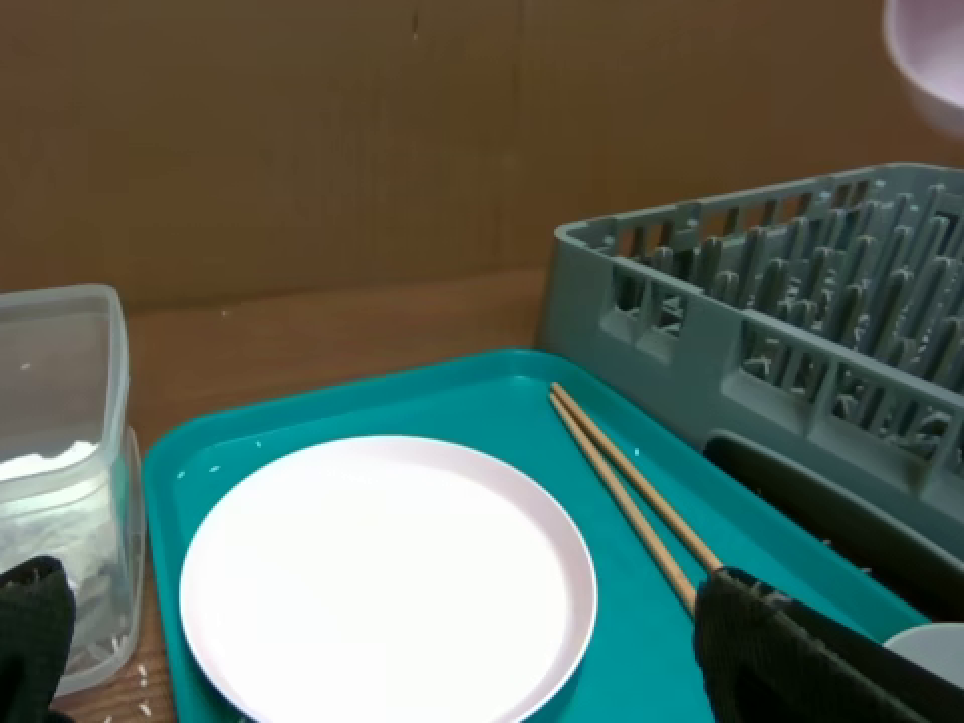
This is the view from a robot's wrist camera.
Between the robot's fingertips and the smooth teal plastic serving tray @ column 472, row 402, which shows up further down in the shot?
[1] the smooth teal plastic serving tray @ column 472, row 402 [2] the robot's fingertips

2

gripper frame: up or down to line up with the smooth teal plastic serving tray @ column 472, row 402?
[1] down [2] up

1

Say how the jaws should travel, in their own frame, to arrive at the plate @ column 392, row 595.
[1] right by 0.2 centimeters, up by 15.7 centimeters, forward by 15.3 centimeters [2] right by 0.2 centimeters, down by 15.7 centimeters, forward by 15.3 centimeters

2

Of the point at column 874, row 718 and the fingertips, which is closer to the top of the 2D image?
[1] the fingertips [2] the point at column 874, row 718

1

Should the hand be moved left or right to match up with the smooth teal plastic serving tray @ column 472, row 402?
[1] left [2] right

2

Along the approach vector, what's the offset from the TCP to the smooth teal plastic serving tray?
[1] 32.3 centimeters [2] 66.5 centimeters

1

